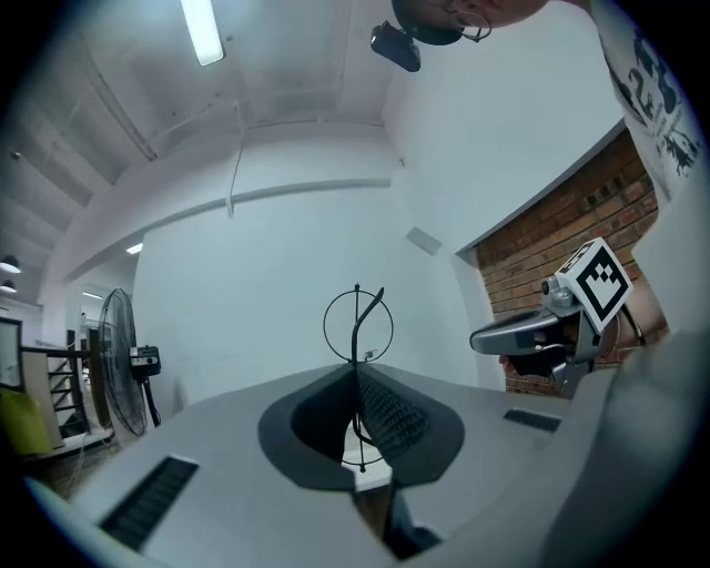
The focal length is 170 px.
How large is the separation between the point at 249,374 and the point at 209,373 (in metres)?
0.310

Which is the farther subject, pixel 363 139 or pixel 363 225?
pixel 363 139

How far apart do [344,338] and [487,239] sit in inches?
43.75

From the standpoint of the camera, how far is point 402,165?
1.375m

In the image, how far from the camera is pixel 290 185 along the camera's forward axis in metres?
1.186

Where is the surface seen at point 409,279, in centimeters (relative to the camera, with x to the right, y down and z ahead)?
(38.6, -2.0, 112.4)

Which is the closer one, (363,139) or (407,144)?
(407,144)

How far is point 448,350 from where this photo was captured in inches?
39.93

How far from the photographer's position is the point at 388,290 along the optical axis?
3.555 feet

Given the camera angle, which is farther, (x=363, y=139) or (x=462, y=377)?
(x=363, y=139)

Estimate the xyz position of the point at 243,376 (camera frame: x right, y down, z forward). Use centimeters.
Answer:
(-67.7, 58.2, 83.3)

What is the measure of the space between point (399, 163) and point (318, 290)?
4.621ft

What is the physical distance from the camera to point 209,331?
878 mm

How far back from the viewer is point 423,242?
115.5 centimetres

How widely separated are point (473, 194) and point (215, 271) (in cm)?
173.5

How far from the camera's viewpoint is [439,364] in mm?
980

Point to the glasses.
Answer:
(357, 325)

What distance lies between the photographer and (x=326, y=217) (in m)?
1.196
